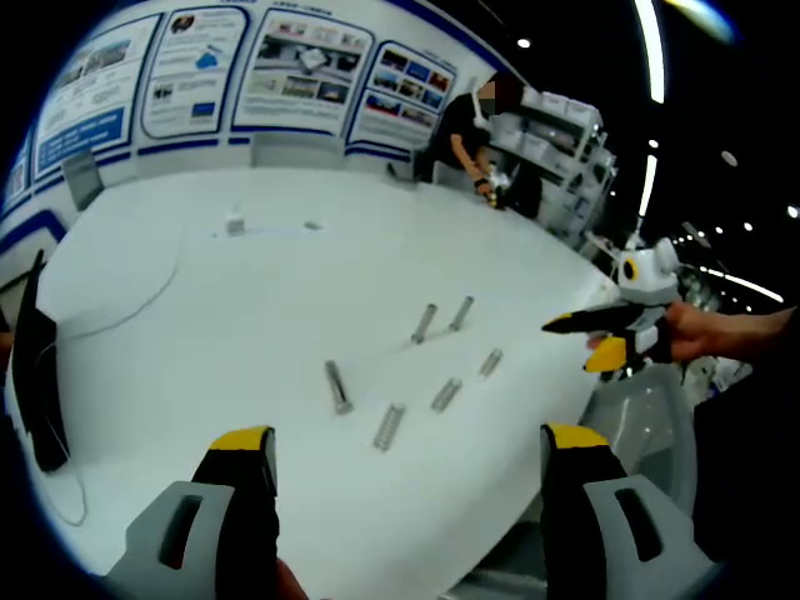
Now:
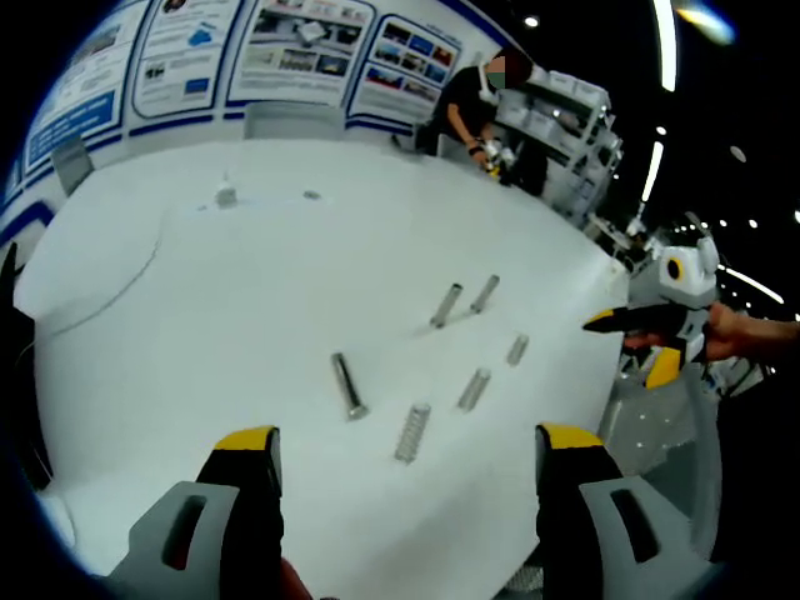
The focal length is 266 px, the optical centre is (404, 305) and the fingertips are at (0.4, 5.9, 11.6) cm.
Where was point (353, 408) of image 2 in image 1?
[340, 404]
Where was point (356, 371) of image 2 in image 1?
[344, 375]
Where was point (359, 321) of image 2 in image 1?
[349, 336]
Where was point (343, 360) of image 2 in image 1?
[334, 367]
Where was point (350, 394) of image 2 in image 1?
[340, 394]
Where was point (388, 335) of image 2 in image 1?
[374, 348]
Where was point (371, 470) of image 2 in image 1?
[354, 458]
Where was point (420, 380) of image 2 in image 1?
[401, 385]
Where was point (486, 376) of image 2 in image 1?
[458, 384]
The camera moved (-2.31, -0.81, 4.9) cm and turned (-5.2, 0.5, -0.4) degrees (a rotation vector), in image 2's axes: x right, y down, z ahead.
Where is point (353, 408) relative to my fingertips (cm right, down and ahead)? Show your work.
Same point in image 1: (340, 404)
Lens distortion: small
With the camera's turn undone = (340, 404) rotated by (5.2, -0.5, 0.4) degrees = (339, 377)
Parallax in y = 377 − 408 = -31 px
Pixels from centre = 377 − 305 = 72 px
Depth = (focal length × move down − pixels from centre × move ahead) ÷ parallax = (266 × (-0.81) − 72 × 4.9) ÷ (-31) = (-215.46 − 352.8) ÷ (-31) = -568.26 ÷ (-31) = 18.3 cm
Right of the camera ≈ -3.8 cm
Down from the camera ≈ 7.5 cm
Offset = (right, down, depth) − fingertips = (-3.8, 7.5, 18.3) − (0.4, 5.9, 11.6) = (-4.2, 1.6, 6.7) cm
If I closed now, would that point be between the fingertips? no
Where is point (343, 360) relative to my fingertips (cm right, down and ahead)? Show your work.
Same point in image 1: (334, 367)
Lens distortion: small
With the camera's turn undone = (334, 367) rotated by (5.2, -0.5, 0.4) degrees = (332, 342)
Parallax in y = 342 − 360 = -18 px
Pixels from centre = 342 − 305 = 37 px
Depth = (focal length × move down − pixels from centre × move ahead) ÷ parallax = (266 × (-0.81) − 37 × 4.9) ÷ (-18) = (-215.46 − 181.3) ÷ (-18) = -396.76 ÷ (-18) = 22.0 cm
Right of the camera ≈ -5.3 cm
Down from the camera ≈ 4.7 cm
Offset = (right, down, depth) − fingertips = (-5.3, 4.7, 22.0) − (0.4, 5.9, 11.6) = (-5.7, -1.2, 10.4) cm
If I closed now, would that point be between the fingertips? no
